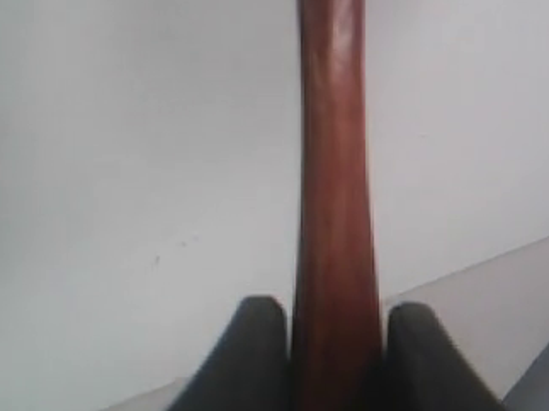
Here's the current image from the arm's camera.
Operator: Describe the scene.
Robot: A long, smooth reddish-brown object, possibly a wooden handle, runs from the top of the view down between two dark gripper fingers. Behind it is a plain, pale surface with a slanted edge near the bottom and a few small dark specks.
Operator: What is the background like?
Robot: It is a plain, pale whitish-grey surface with a few small dark specks.
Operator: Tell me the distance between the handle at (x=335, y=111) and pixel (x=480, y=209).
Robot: 45.2 cm
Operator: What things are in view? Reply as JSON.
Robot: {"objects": ["long reddish-brown object", "two dark gripper fingers", "pale background surface"]}
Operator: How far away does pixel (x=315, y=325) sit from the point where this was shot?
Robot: 10.7 cm
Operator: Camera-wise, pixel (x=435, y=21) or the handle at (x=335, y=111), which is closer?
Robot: The handle at (x=335, y=111)
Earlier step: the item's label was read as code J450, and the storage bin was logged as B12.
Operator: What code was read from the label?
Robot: J450
